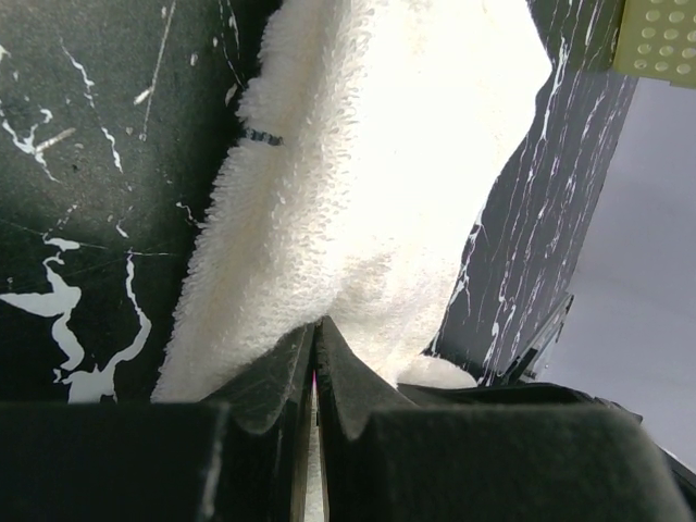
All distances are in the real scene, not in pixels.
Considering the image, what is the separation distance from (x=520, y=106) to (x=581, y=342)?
71.8 cm

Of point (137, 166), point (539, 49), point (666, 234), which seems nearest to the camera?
point (137, 166)

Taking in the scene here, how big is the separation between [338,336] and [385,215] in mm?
39

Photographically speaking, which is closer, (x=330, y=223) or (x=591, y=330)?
(x=330, y=223)

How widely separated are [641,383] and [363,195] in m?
0.822

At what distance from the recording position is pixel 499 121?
0.188 meters

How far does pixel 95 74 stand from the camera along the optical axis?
77 millimetres

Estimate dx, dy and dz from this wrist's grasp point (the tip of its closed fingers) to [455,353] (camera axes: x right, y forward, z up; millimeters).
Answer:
(85, 180, -44)

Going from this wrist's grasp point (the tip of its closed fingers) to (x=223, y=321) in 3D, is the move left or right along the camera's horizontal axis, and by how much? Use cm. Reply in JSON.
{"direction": "left", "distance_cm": 1.7}

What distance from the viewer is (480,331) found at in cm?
36.5

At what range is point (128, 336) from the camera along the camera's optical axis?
9.9cm

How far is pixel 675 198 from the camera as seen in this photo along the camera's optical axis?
66.5 centimetres

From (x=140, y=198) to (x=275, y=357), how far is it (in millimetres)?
45

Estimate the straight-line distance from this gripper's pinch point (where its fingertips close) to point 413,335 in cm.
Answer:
6.3

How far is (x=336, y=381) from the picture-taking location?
90 mm

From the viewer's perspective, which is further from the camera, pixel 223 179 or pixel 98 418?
pixel 223 179

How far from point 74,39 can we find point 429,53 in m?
0.094

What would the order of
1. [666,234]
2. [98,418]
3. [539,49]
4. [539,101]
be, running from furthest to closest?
[666,234] > [539,101] > [539,49] > [98,418]

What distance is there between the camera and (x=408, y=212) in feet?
0.497

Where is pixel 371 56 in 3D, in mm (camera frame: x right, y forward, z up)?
(5, 106, 46)

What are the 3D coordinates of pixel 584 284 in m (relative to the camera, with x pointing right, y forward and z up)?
(0.375, 0.769, -0.038)

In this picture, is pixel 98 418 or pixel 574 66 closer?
pixel 98 418

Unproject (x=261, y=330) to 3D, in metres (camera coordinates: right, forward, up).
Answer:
(-0.021, 0.111, -0.017)

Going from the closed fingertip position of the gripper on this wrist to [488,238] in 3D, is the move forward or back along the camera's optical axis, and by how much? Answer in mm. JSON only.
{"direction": "forward", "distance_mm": 154}

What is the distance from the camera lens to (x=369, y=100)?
11.0cm

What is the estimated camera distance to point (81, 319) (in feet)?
0.291

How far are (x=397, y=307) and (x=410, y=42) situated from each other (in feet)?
0.281
